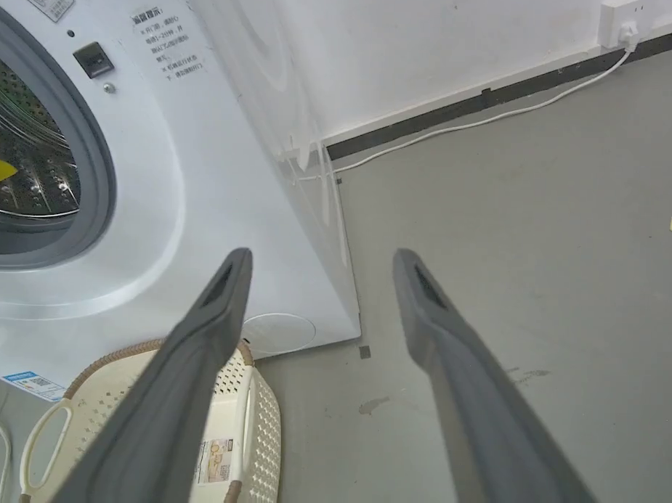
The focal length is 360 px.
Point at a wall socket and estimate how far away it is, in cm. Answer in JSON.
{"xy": [628, 8], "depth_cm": 69.6}
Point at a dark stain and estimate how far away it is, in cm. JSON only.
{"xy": [370, 406], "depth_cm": 49.7}
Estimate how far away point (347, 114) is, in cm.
86.8
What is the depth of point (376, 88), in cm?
82.2
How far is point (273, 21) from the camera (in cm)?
61.3
